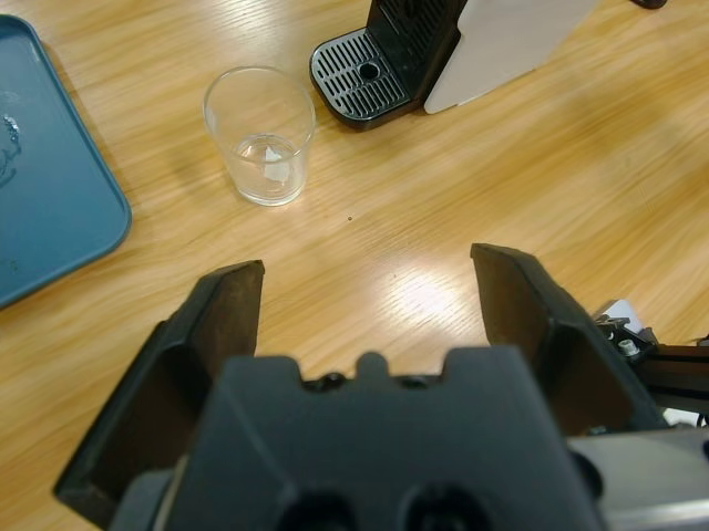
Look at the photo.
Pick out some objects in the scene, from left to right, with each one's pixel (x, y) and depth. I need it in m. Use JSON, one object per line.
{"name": "blue tray", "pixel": [62, 208], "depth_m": 0.257}
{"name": "clear drinking glass", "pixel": [261, 121], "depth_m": 0.295}
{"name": "black white coffee machine", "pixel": [437, 55], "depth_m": 0.263}

